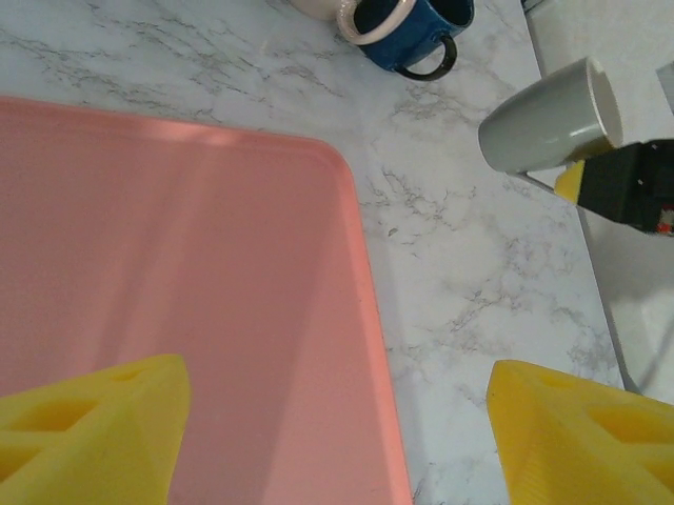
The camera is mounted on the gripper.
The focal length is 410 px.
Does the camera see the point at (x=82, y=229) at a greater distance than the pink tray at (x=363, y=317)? No
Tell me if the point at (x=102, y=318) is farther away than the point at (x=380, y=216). No
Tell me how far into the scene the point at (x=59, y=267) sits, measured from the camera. Its depth is about 8.6 in.
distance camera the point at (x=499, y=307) I'd say 17.9 in.
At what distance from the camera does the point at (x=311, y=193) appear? Maybe 13.0 in.
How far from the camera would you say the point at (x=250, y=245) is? 11.4 in.
